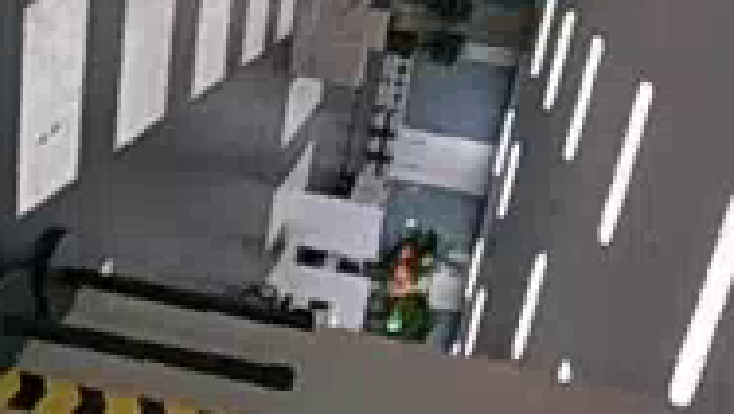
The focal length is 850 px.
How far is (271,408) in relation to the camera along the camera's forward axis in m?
2.622

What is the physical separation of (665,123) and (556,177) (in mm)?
3563

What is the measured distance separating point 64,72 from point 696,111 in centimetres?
379.4

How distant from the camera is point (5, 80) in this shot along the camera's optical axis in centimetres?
222.6

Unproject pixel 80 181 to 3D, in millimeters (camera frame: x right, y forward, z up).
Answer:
(-980, 2866, 87)

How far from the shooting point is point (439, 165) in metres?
14.877

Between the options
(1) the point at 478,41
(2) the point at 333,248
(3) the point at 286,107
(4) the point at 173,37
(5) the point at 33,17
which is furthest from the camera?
(1) the point at 478,41

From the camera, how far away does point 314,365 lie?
114.67 inches

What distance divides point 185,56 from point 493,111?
1124.6 centimetres

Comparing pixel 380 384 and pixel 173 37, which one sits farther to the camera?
pixel 173 37

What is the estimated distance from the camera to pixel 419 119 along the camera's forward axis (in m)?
14.716

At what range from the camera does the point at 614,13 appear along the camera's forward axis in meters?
7.968

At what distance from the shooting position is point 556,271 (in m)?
8.247

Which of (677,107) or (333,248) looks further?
(333,248)

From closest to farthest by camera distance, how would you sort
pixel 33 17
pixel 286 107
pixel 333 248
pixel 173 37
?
pixel 33 17, pixel 173 37, pixel 286 107, pixel 333 248

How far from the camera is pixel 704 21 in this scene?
5.220 metres

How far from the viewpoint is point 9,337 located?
96.85 inches

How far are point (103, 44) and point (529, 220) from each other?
314.83 inches

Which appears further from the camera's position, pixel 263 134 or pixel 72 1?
pixel 263 134

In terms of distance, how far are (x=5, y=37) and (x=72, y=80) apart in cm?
46.9

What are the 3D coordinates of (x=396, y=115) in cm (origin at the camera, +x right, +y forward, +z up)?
(49.6, 1462.2, 158.3)

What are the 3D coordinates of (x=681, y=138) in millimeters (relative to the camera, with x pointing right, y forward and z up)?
(1921, 5218, 419)

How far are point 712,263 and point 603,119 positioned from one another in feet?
11.258
